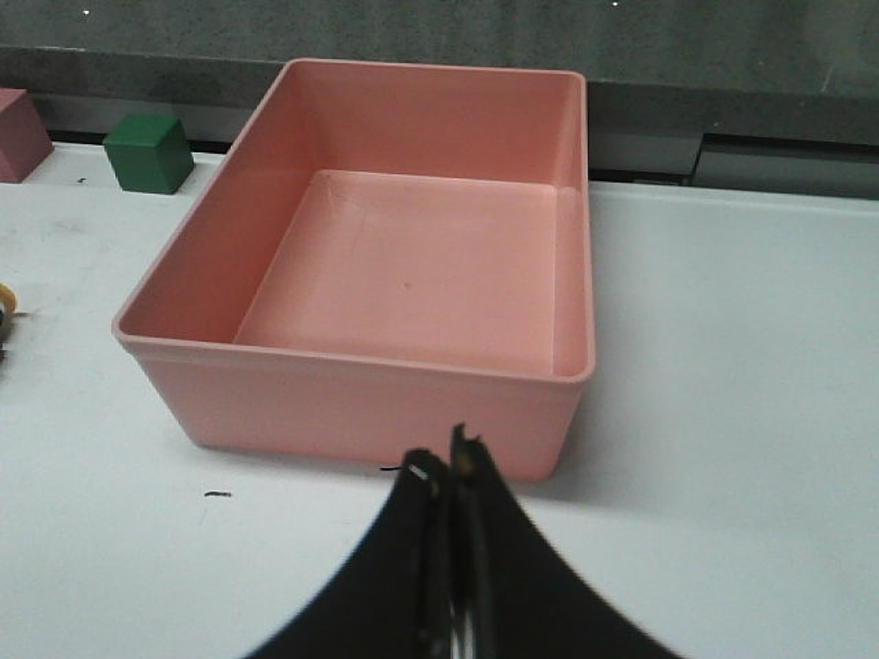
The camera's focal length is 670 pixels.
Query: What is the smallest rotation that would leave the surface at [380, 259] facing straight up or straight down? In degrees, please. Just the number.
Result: 1
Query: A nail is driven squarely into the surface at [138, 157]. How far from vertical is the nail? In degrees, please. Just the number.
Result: 89
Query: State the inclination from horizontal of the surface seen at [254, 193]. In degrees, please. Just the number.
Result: 87
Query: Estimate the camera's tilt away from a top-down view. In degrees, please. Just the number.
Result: 44
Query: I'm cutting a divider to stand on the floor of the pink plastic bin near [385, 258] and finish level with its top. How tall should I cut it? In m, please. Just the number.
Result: 0.098
